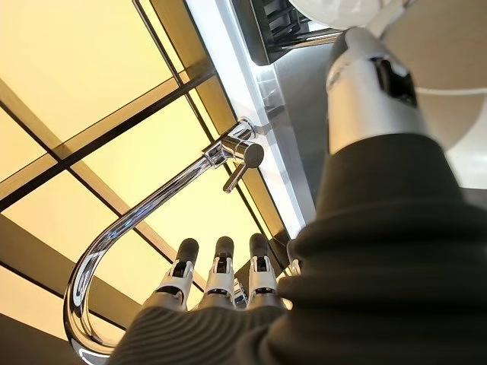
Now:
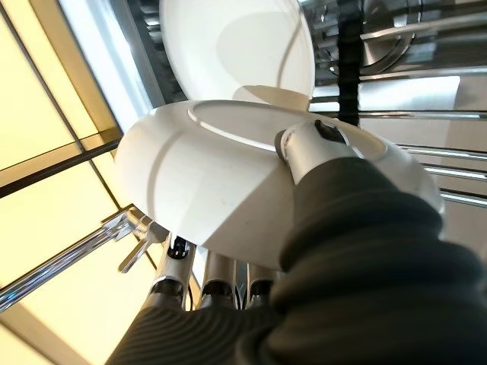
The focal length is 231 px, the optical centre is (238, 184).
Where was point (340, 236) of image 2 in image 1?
on the gripper
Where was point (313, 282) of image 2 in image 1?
on the gripper
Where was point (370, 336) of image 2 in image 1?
on the gripper
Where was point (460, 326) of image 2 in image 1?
on the gripper
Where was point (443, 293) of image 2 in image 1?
on the gripper
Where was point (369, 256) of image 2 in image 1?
on the gripper
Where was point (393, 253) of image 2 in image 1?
on the gripper
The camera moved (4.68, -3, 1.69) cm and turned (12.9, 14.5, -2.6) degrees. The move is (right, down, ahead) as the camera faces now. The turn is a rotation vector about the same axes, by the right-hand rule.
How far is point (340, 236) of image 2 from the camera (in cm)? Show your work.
Same point in image 1: it moves with the camera, so can't triangulate
Depth by eye ~ 4.8 cm
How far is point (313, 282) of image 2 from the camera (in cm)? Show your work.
Same point in image 1: it moves with the camera, so can't triangulate
Depth by eye ~ 4.7 cm
